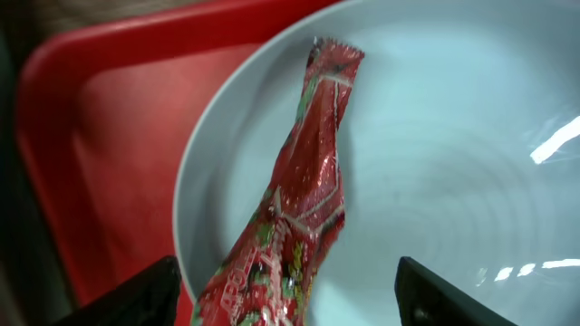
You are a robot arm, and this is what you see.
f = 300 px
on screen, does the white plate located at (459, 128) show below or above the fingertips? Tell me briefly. The white plate located at (459, 128) appears above the fingertips in the frame.
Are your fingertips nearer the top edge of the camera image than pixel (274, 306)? Yes.
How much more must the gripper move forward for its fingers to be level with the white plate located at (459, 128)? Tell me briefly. 3.5cm in the pointing direction.
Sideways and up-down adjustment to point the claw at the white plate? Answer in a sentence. Move 6.6cm right and 3.7cm up.
